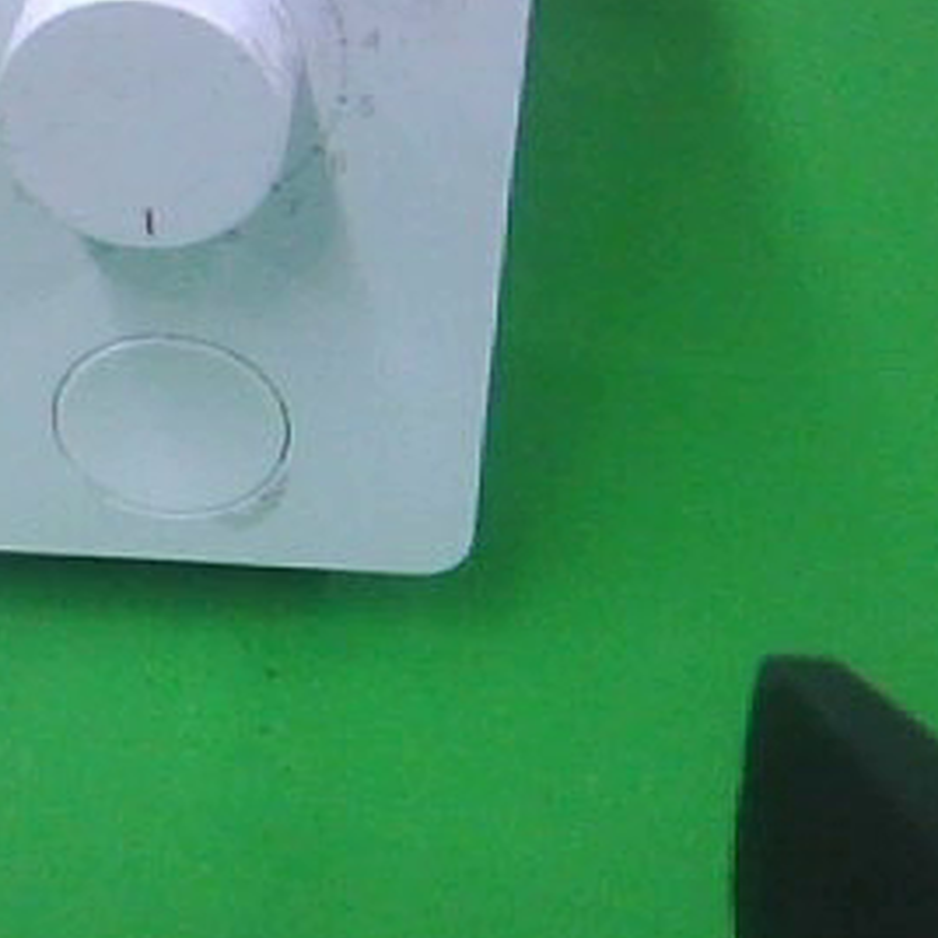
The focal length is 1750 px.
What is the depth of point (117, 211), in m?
0.22
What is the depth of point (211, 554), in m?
0.27
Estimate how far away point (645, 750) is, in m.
0.27
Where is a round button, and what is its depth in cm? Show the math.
Pixel: (176, 428)
Edges: (57, 427), (288, 427)
Span in pixels = 288 - 57 = 231 px
Actual span ≈ 3.4 cm
Depth = focal length * actual span / span in pixels = 1750 * 3.4 / 231 = 25.8 cm
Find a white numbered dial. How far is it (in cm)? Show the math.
Pixel: (155, 61)
Edges: (2, 55), (291, 123)
Span in pixels = sqrt((291 - 2)^2 + (123 - 55)^2) = 297 px
Actual span ≈ 3.5 cm
Depth = focal length * actual span / span in pixels = 1750 * 3.5 / 297 = 20.6 cm
